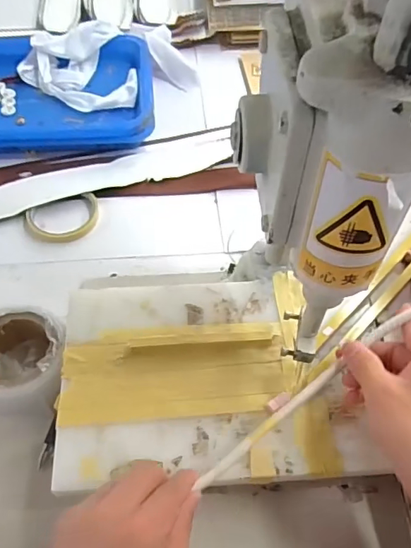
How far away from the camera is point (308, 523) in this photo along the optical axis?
1.286 ft

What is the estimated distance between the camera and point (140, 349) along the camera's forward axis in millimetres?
425

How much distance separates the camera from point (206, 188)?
0.641 metres

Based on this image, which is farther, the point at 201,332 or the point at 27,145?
the point at 27,145

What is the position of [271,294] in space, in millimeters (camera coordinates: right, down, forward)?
(66, 22, 474)

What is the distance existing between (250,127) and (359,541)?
0.350 m

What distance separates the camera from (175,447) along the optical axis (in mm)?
378

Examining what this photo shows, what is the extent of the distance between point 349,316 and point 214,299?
0.131 m

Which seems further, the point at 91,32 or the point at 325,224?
the point at 91,32

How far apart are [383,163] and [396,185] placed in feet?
0.043

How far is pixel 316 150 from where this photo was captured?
24.6cm

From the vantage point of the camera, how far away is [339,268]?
0.945 ft

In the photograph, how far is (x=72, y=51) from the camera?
29.25 inches

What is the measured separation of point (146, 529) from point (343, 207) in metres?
0.215

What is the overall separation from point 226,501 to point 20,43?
2.321ft

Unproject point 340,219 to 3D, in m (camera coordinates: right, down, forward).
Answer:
(0.072, -0.028, 0.258)

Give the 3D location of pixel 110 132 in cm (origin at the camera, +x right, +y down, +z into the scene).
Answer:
(-12.7, -18.5, 68.2)

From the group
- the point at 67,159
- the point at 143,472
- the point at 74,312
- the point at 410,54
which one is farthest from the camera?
the point at 67,159

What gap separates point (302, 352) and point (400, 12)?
24.3 centimetres

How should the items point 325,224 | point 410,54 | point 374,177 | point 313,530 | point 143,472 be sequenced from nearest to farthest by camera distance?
point 410,54 → point 374,177 → point 325,224 → point 143,472 → point 313,530

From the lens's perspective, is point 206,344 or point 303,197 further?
point 206,344

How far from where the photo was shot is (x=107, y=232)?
0.603m

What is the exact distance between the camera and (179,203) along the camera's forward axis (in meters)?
0.630
